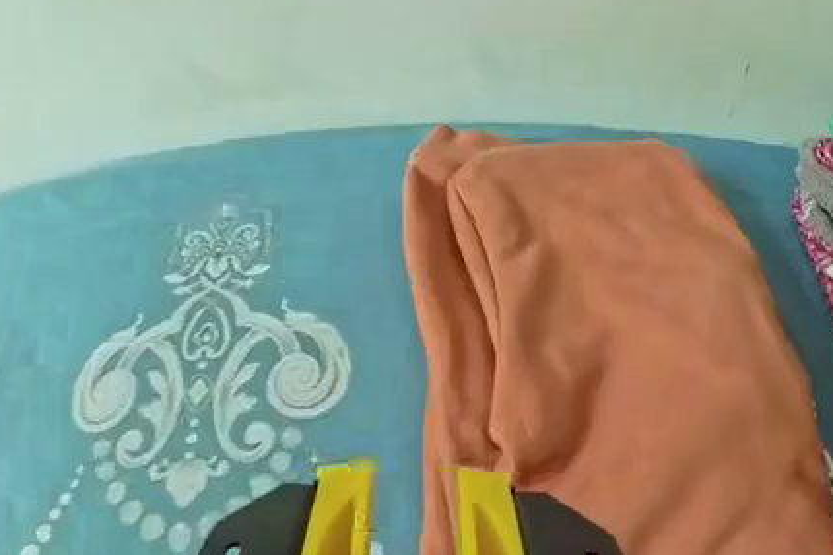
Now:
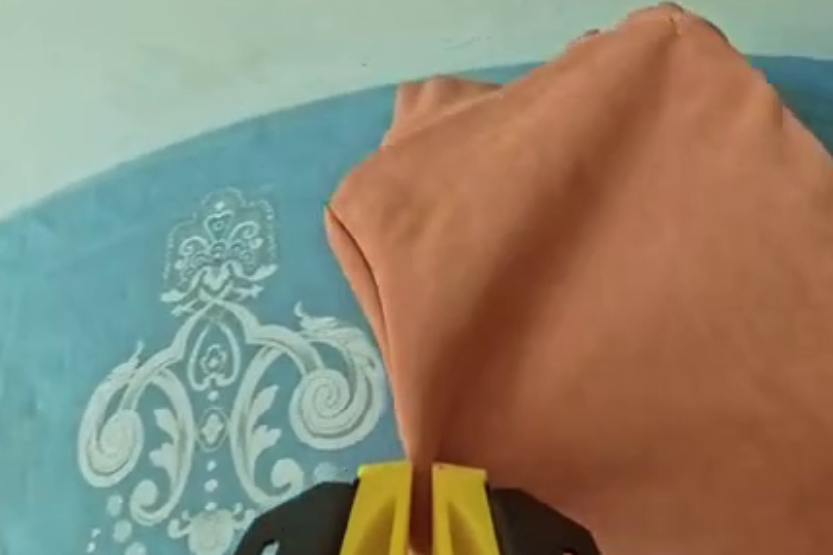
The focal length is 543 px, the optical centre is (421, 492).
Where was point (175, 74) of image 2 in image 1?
[202, 87]
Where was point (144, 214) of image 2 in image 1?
[157, 206]
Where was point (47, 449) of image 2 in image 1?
[42, 396]
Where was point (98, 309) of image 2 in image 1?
[105, 281]
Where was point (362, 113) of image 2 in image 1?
[358, 146]
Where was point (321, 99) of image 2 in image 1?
[326, 129]
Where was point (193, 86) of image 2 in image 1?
[216, 100]
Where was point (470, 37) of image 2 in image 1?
[462, 91]
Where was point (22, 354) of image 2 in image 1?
[28, 312]
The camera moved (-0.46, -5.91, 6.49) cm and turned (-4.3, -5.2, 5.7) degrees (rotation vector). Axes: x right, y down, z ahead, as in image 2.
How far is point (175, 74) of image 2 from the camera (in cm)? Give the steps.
Same point in image 1: (202, 87)
Lens distortion: too large to triangulate
Depth by eye ≈ 47.8 cm
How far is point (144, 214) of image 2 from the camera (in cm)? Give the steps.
Same point in image 1: (157, 206)
Lens distortion: too large to triangulate
Depth by eye ≈ 51.4 cm
